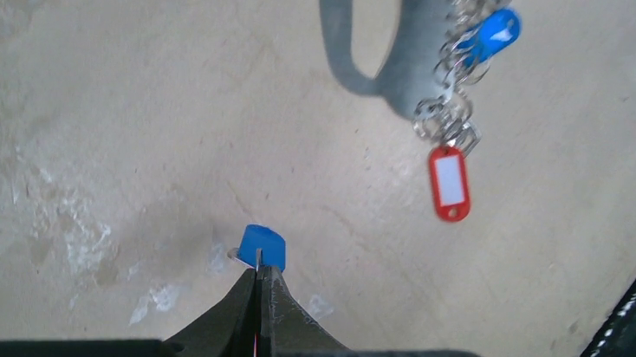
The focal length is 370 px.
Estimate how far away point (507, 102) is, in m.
0.242
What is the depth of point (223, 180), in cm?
21.7
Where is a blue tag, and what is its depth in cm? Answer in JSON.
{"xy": [500, 29], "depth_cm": 23.3}
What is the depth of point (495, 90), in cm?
24.0
